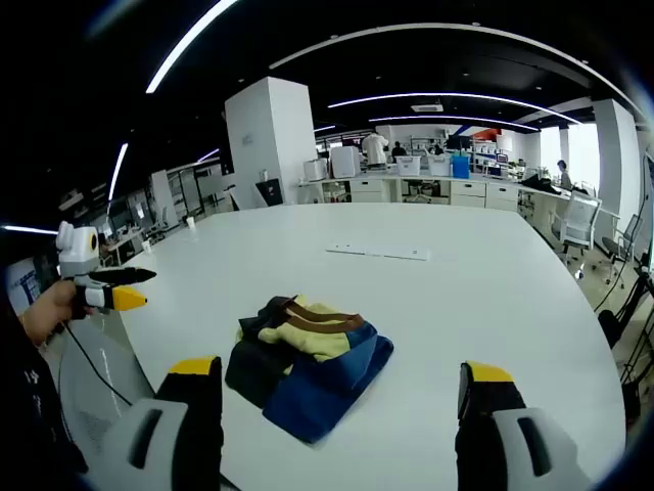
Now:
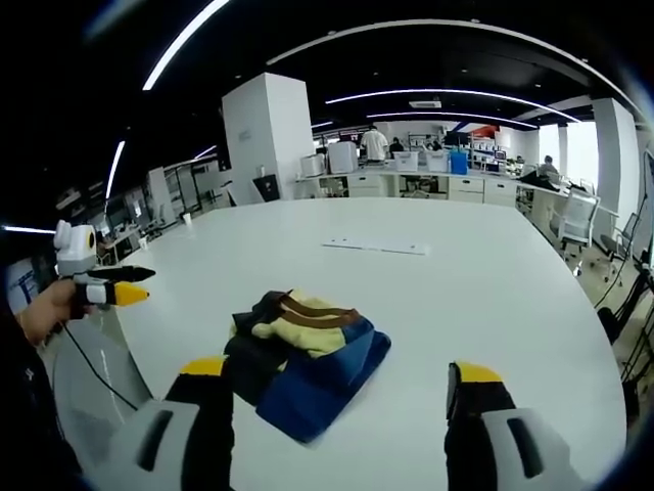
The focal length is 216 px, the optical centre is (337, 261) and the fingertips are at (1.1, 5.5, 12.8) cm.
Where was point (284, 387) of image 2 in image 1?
[290, 390]
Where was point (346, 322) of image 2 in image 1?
[351, 327]
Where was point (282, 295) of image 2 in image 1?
[287, 300]
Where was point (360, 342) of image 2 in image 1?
[364, 347]
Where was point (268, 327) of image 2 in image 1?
[274, 332]
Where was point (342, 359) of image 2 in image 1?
[347, 363]
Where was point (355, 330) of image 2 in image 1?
[359, 335]
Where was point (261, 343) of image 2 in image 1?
[267, 347]
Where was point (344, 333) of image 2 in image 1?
[349, 338]
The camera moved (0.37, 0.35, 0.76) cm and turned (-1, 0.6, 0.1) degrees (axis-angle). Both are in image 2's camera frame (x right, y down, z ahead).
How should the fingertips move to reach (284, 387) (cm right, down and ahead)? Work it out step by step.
In image 1: (290, 390)
Lens distortion: too large to triangulate
Estimated depth ≈ 22.8 cm
Right of the camera ≈ -6.5 cm
Down from the camera ≈ 15.4 cm
Offset = (right, down, depth) - fingertips = (-6.5, 15.4, 22.8) - (1.1, 5.5, 12.8) = (-7.6, 9.9, 10.0) cm
Between the fingers? no
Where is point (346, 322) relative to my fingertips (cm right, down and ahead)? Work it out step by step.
In image 1: (351, 327)
Lens distortion: small
With the camera's turn undone = (351, 327) rotated by (1, -0.6, -0.1) degrees = (349, 323)
Parallax in x = 349 - 346 = 3 px, too small to triangulate
Estimated depth ≈ 29.5 cm
Right of the camera ≈ 1.3 cm
Down from the camera ≈ 8.6 cm
Offset = (right, down, depth) - fingertips = (1.3, 8.6, 29.5) - (1.1, 5.5, 12.8) = (0.2, 3.1, 16.7) cm
Between the fingers? no
